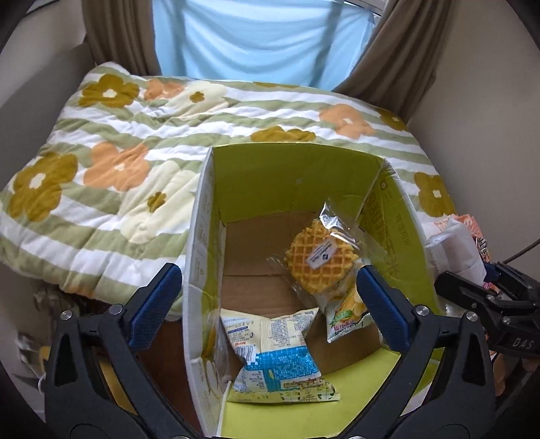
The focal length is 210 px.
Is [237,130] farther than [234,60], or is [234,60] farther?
[234,60]

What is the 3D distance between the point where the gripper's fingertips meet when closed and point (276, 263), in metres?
0.184

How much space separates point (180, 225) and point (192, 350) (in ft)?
1.450

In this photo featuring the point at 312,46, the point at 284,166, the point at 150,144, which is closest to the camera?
the point at 284,166

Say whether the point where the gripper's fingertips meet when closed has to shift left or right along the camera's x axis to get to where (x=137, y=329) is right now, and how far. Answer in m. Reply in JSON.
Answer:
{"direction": "left", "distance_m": 0.053}

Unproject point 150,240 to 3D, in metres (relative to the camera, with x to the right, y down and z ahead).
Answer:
(-0.320, 0.089, 0.487)

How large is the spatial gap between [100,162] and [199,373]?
2.492 ft

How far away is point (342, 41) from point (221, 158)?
134.9 cm

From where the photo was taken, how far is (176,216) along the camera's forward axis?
0.540 m

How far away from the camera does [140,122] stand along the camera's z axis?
2.355 ft

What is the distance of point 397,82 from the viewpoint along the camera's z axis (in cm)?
105.5

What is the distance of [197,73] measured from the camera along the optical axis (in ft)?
3.876

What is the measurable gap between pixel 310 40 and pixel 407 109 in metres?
0.847

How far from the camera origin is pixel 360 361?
0.743ft

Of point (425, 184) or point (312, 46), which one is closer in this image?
point (425, 184)

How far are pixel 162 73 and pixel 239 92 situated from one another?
27.91 inches

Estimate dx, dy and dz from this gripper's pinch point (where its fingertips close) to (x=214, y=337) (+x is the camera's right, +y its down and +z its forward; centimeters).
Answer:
(-6.1, 11.1, 6.3)

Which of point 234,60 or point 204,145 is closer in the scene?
point 204,145

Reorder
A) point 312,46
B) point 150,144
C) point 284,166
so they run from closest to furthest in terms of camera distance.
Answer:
point 284,166, point 150,144, point 312,46

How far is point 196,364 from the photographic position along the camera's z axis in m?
0.122

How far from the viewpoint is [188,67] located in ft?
3.717

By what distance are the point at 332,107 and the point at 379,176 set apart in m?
0.858

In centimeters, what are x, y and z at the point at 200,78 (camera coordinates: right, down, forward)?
(-49.0, -92.1, 121.4)

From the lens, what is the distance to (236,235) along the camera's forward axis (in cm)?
32.1

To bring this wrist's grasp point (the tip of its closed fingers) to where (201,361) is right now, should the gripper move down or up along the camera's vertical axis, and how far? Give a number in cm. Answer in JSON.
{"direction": "down", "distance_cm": 9.7}

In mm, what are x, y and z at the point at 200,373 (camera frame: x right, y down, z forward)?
(-57, 137, 124)

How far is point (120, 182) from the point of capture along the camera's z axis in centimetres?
56.2
